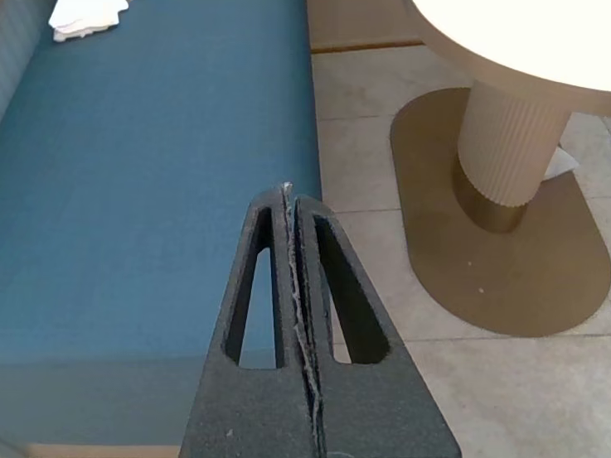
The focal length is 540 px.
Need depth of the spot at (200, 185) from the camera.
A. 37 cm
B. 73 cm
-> B. 73 cm
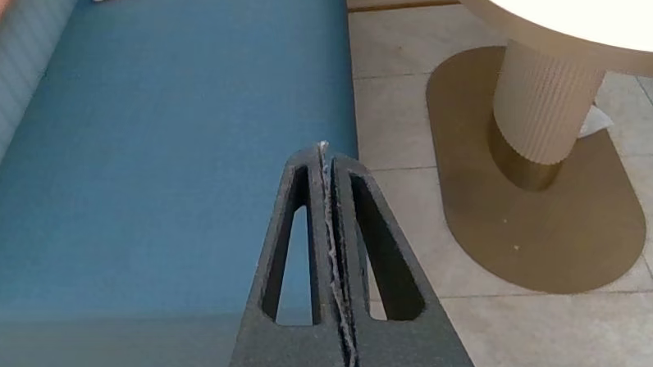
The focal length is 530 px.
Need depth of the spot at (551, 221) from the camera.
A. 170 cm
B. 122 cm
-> B. 122 cm
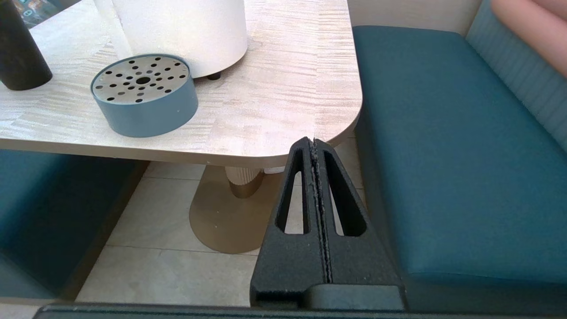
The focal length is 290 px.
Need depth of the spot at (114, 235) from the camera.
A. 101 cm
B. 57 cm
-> A. 101 cm
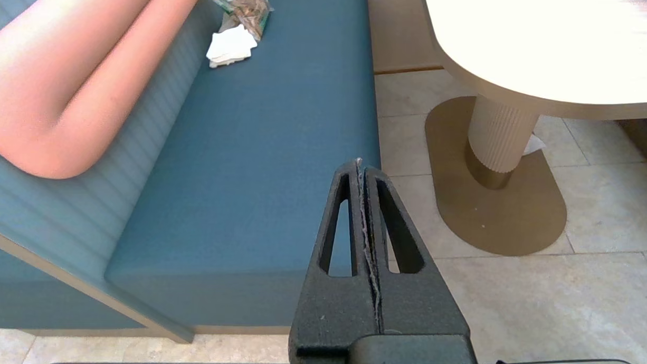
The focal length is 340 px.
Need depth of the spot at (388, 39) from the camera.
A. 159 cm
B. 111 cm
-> A. 159 cm
